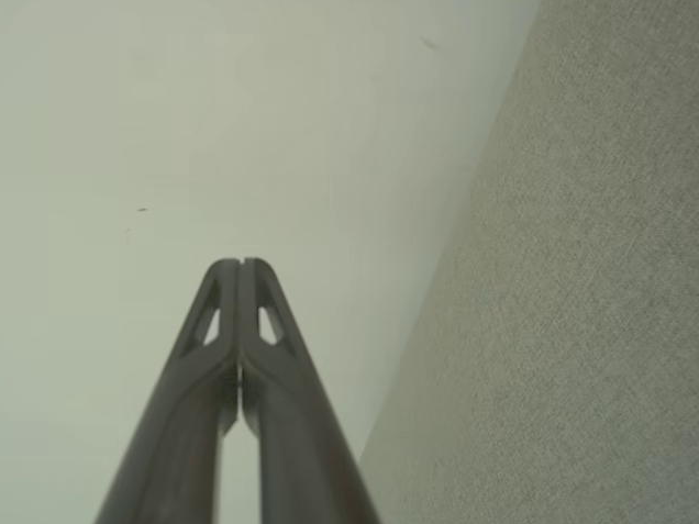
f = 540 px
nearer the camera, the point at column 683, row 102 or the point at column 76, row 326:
The point at column 683, row 102.
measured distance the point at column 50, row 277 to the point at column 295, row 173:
291 millimeters.
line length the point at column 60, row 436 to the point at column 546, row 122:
730 millimeters.
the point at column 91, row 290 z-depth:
571 millimeters.
